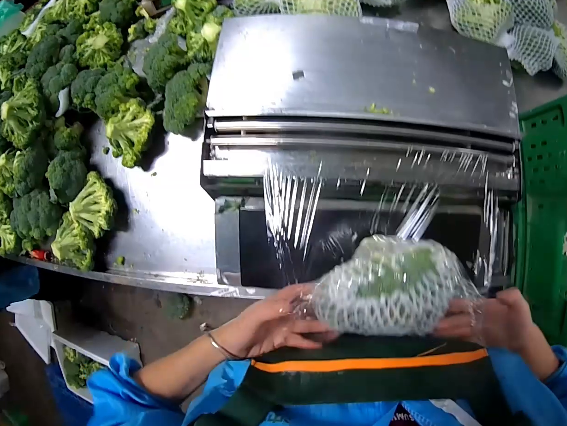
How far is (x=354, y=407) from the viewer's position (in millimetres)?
187

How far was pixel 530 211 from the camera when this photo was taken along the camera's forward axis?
40.6cm

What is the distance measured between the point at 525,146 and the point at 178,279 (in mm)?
772

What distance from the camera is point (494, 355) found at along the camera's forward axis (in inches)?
7.40

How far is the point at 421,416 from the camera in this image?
153 millimetres

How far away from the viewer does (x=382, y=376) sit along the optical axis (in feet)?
0.673

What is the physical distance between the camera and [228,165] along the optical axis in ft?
1.305

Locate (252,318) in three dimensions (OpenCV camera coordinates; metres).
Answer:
(-0.034, 0.105, 0.274)

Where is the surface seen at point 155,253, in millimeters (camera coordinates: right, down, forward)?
(-292, 89, 594)

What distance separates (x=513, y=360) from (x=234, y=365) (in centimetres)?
28.8

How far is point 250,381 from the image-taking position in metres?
0.211

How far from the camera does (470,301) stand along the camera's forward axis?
251 mm

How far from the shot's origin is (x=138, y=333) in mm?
1583

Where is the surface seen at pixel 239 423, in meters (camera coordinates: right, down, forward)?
(-0.041, 0.159, 0.172)
